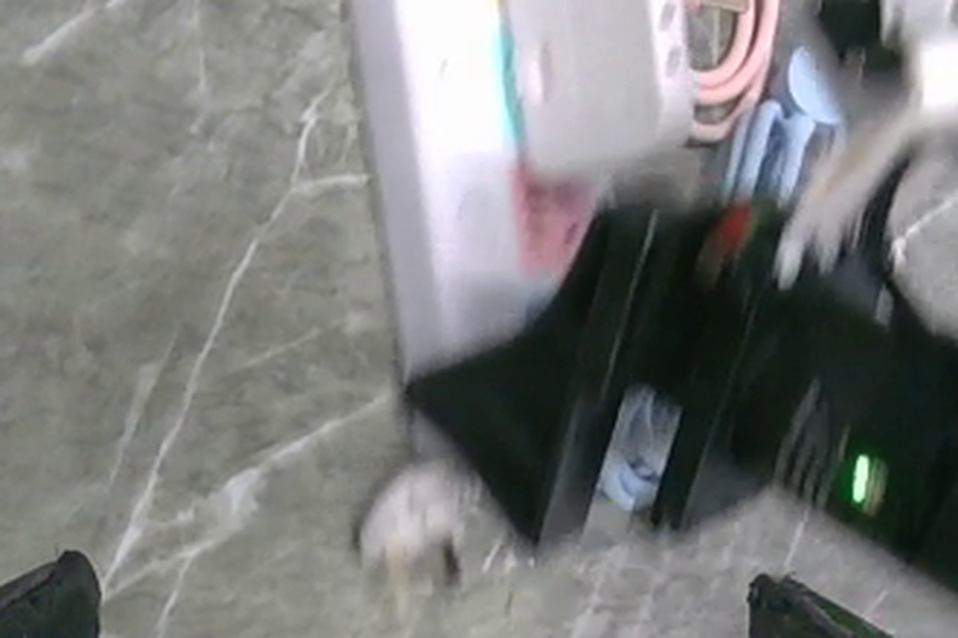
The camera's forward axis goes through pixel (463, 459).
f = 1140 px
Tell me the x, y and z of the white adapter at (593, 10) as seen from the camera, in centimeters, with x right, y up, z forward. (3.9, 13.4, 33.7)
